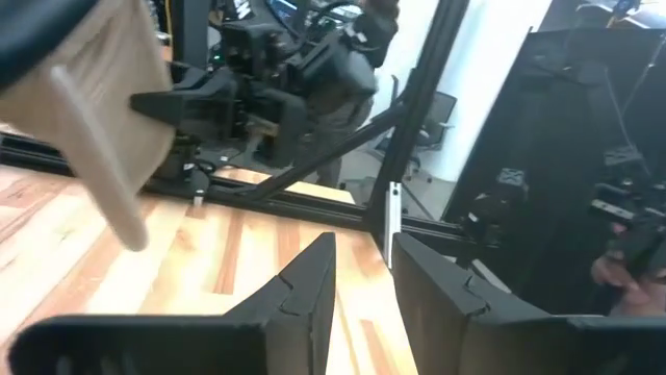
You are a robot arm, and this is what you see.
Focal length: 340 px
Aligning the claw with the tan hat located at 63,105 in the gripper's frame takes 14.6 cm to the left and 3.8 cm up.
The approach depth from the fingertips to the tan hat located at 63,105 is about 7.4 cm.
